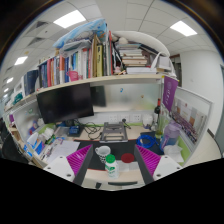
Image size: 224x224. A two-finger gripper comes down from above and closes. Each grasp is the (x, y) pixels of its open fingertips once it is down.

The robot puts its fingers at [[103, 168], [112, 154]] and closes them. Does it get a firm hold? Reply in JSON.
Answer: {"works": true}

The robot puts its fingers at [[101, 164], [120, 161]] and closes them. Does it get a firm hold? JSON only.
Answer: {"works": true}

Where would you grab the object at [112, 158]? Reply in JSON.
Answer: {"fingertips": [[103, 164], [118, 161]]}

